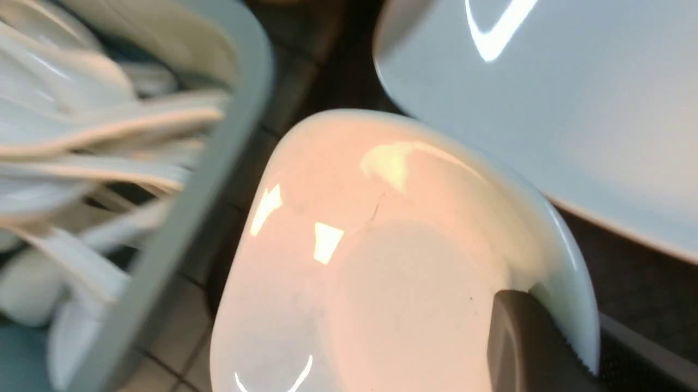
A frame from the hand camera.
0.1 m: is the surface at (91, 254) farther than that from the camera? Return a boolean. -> true
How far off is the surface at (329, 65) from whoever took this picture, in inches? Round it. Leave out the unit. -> 11
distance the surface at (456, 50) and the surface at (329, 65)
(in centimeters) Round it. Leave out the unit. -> 7
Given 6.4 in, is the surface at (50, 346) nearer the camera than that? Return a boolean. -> false
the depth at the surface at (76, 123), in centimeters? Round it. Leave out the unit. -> 24
